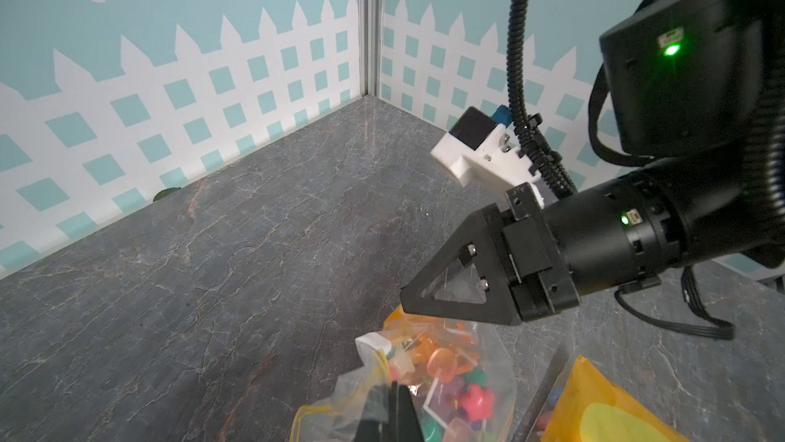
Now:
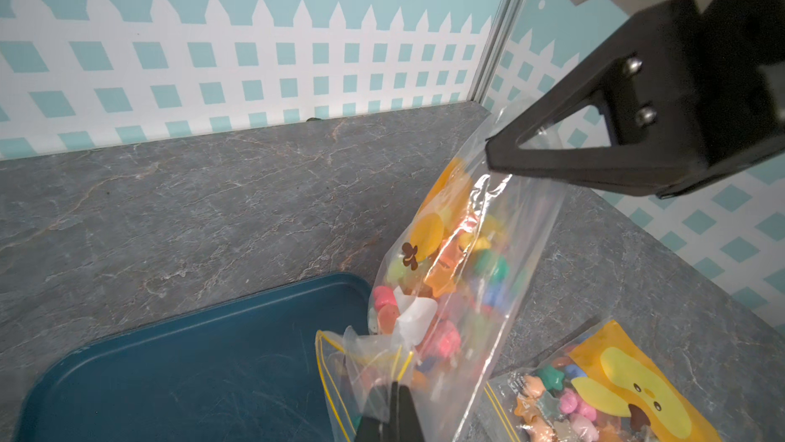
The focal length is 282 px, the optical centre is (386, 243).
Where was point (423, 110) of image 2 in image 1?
[309, 129]
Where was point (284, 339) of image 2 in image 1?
out of view
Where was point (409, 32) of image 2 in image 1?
[252, 43]
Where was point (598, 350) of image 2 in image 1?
[574, 420]
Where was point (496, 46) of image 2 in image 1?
[371, 26]
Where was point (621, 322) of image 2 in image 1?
[588, 348]
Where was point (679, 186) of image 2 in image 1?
moved
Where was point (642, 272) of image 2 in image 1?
hidden
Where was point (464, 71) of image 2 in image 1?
[345, 64]
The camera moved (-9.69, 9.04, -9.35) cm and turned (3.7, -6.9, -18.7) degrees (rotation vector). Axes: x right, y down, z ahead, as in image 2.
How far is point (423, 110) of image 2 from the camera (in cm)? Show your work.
Match in image 1: (309, 129)
Lens distortion: small, but non-square pixels can throw off triangulation
Estimated depth ≈ 62.3 cm
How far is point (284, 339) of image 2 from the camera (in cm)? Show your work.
Match in image 1: out of view, so can't triangulate
Estimated depth ≈ 26.2 cm
